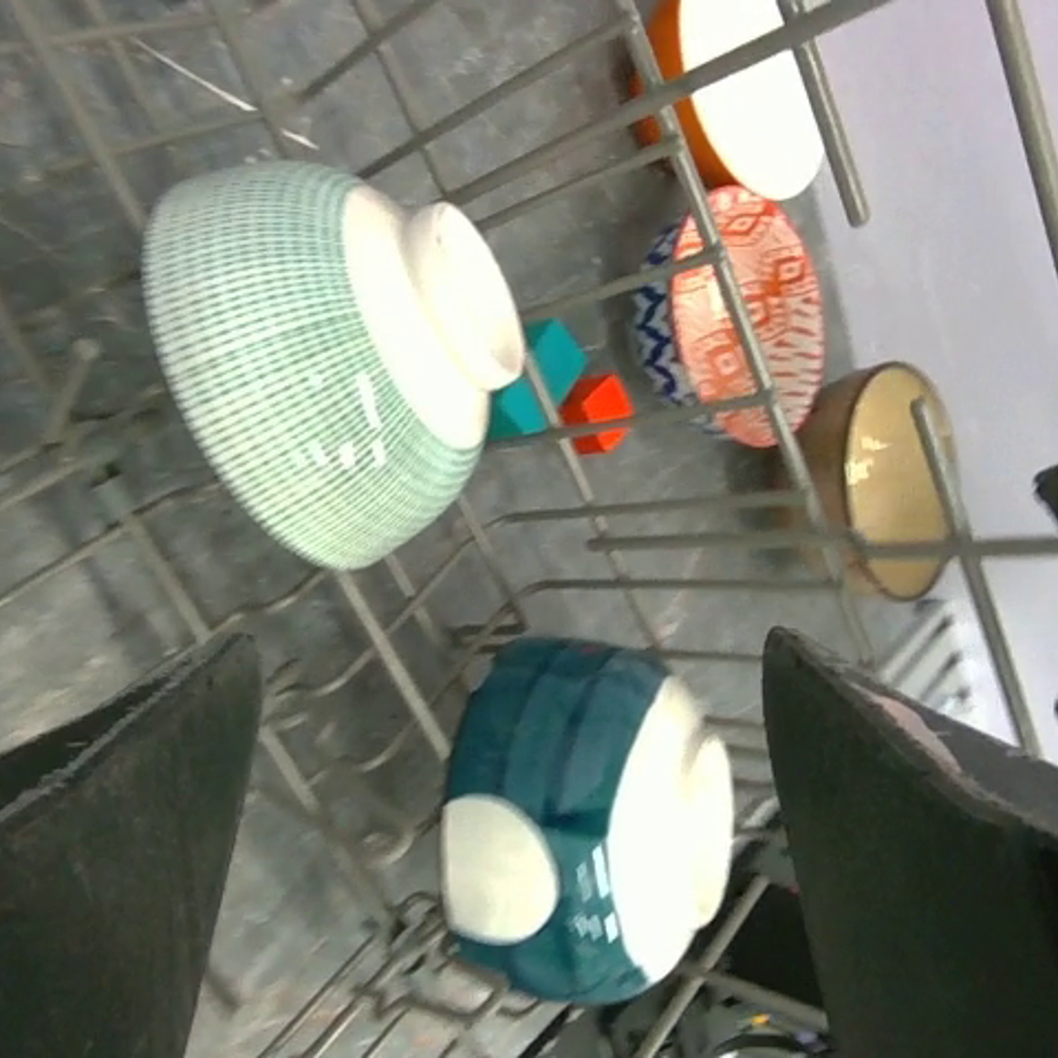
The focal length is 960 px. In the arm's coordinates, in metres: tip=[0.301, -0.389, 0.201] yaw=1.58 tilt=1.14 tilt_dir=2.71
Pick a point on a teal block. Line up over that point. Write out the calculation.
Teal block: at (521, 419)
Going straight down, the gripper lands at: (87, 634)
Gap right in the image ≈ 0.154 m
Gap up in the image ≈ 0.082 m
Image right, in the arm's axes = (cos(yaw), sin(yaw)) = (cos(1.58), sin(1.58)) = (-0.009, 1.000)
Image up, in the arm's axes = (-sin(yaw), cos(yaw)) = (-1.000, -0.009)
Move = gap right * image right + gap up * image up = 0.154 * (-0.009, 1.000) + 0.082 * (-1.000, -0.009) = (-0.083, 0.153) m
Goal = tip + move = (0.301, -0.389) + (-0.083, 0.153) = (0.218, -0.236) m
Length of the move = sqrt((-0.083)^2 + 0.153^2) = 0.174 m
Lined up to begin with (within 0.02 m)? 0.174 >= 0.02, so no
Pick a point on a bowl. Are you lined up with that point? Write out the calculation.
Bowl: at (585, 814)
Going straight down, the gripper lands at: (87, 634)
Gap right in the image ≈ 0.091 m
Gap up in the image ≈ -0.049 m
Image right, in the arm's axes = (cos(yaw), sin(yaw)) = (cos(1.58), sin(1.58)) = (-0.009, 1.000)
Image up, in the arm's axes = (-sin(yaw), cos(yaw)) = (-1.000, -0.009)
Move = gap right * image right + gap up * image up = 0.091 * (-0.009, 1.000) + (-0.049) * (-1.000, -0.009) = (0.048, 0.091) m
Goal = tip + move = (0.301, -0.389) + (0.048, 0.091) = (0.349, -0.298) m
Length of the move = sqrt(0.048^2 + 0.091^2) = 0.103 m
Lined up (within 0.02 m)? 0.103 >= 0.02, so no
